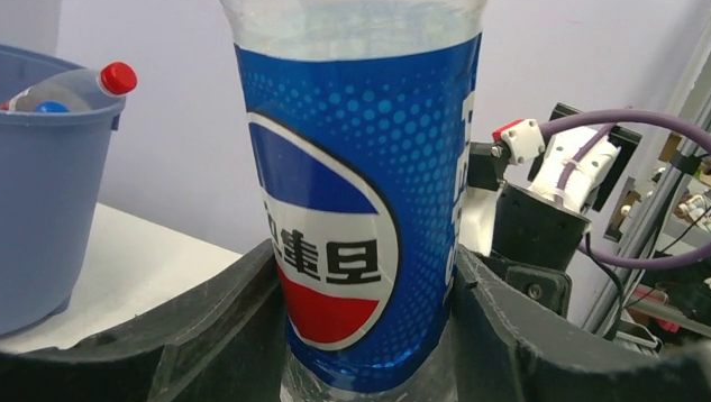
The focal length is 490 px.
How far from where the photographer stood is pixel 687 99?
2.482 ft

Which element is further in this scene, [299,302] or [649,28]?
[649,28]

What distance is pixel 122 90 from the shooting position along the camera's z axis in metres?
0.513

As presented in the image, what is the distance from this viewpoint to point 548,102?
79.8 cm

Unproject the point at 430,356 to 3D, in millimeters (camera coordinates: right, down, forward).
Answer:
(20, 40, 126)

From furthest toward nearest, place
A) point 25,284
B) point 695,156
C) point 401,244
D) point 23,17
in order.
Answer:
point 23,17
point 695,156
point 25,284
point 401,244

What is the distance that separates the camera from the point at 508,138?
0.239 metres

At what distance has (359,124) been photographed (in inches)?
3.36

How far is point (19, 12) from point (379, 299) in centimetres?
88.1

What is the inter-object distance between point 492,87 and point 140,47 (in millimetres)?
594

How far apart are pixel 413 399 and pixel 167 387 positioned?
82 mm

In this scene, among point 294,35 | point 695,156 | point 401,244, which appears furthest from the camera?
point 695,156

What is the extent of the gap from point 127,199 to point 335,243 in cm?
92.1

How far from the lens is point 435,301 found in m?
0.116

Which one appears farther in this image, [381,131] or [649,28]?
[649,28]

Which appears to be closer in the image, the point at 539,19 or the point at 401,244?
the point at 401,244

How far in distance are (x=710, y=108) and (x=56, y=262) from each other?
2.892ft

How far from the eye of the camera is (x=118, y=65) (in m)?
0.508

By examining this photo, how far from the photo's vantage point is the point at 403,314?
11.1cm

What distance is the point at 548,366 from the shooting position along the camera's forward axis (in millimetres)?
56

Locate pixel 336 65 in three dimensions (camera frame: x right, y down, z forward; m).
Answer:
(-0.003, -0.022, 0.080)

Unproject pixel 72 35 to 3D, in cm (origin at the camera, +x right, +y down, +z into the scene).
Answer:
(-47.9, -28.1, 84.4)

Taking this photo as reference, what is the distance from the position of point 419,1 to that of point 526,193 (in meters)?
0.213
